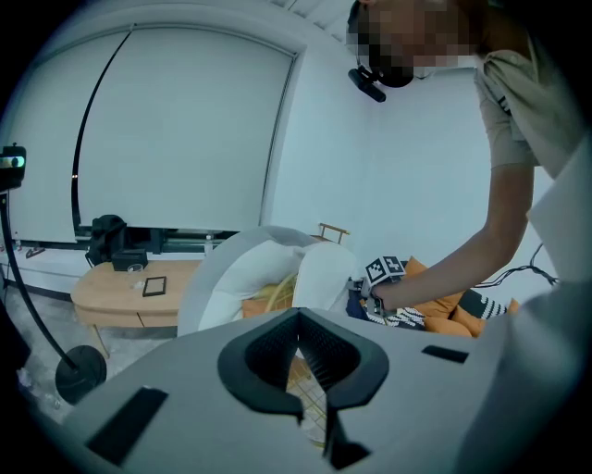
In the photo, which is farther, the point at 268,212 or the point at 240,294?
the point at 268,212

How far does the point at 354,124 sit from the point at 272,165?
1067 millimetres

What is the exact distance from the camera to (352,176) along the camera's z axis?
55.19 inches

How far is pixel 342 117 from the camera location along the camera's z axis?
3.739 ft

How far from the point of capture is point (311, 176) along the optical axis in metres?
1.171

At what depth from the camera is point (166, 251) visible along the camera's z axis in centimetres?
91.6

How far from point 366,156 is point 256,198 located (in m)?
1.357

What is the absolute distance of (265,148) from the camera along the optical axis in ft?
3.526

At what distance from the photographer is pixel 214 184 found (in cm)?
96.7

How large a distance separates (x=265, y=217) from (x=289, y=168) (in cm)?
44.7

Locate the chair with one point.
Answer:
(278,299)

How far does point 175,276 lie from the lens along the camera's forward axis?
2.051 ft

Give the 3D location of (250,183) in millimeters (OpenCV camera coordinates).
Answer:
(-389, -445, 1107)

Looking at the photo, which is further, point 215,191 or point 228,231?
point 228,231

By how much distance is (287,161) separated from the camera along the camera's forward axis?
40.57 inches

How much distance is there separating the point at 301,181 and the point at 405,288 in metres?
1.080

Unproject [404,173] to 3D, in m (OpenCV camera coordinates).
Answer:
(1.075, -0.624, 1.112)

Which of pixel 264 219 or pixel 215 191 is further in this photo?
pixel 264 219
